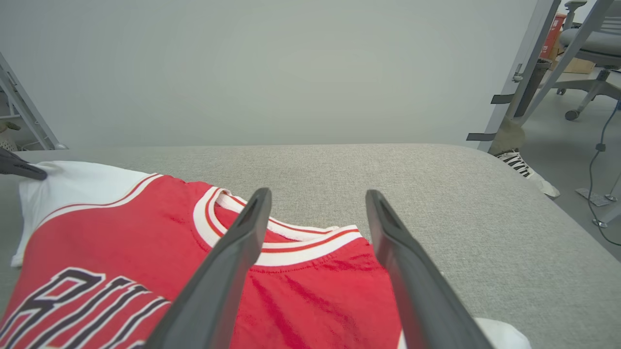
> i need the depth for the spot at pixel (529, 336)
6.1 inches.
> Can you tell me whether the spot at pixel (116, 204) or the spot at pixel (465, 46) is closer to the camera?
The spot at pixel (116, 204).
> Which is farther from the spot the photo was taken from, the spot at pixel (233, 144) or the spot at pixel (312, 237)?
The spot at pixel (233, 144).
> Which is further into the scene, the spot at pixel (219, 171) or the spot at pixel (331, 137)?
The spot at pixel (331, 137).
